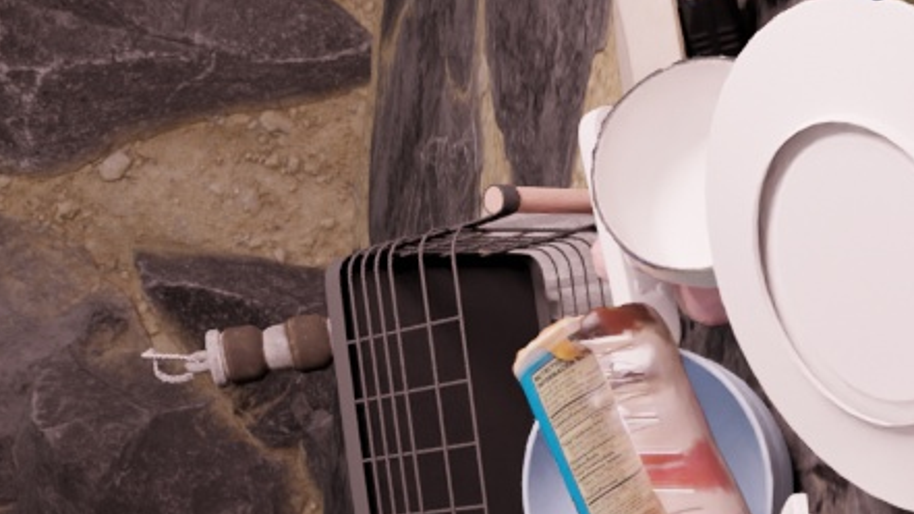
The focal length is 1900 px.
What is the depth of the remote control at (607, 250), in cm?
100.1
